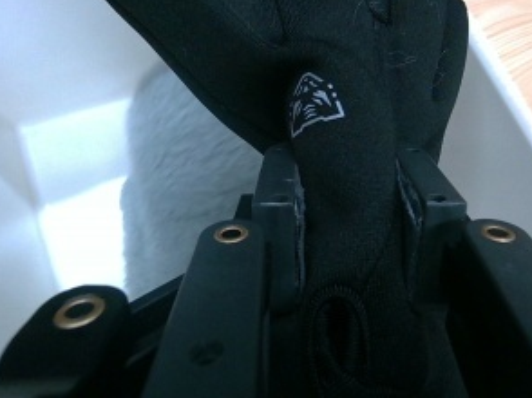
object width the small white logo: 12 mm
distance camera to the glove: 103 mm
